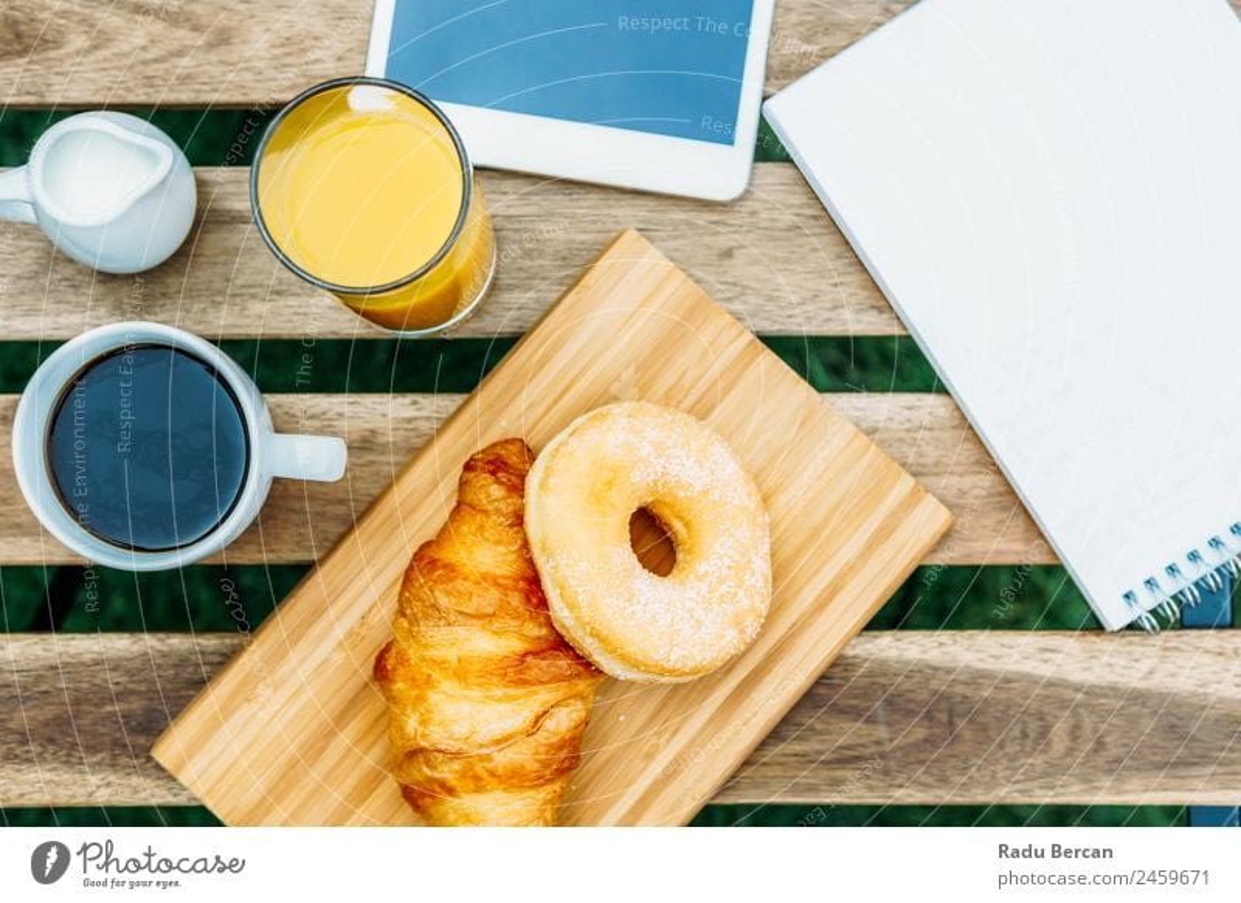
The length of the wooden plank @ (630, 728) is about 27.4 cm.
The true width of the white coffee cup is 8.1 cm.
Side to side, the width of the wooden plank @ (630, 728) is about 17.0 cm.
